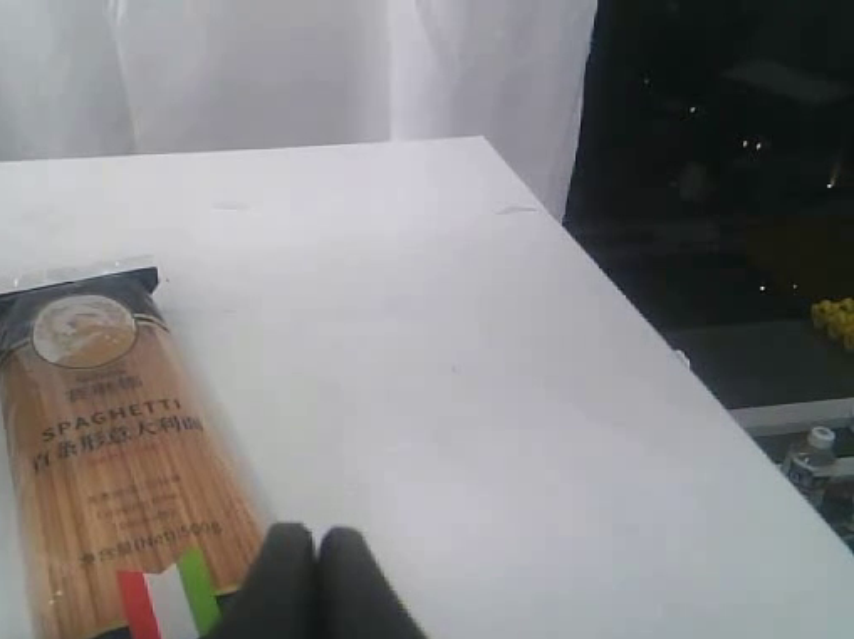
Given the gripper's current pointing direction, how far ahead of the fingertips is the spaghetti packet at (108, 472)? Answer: Around 19.8 cm to go.
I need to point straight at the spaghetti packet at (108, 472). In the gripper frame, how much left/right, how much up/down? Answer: Shift 8.1 cm left and 8.4 cm down.
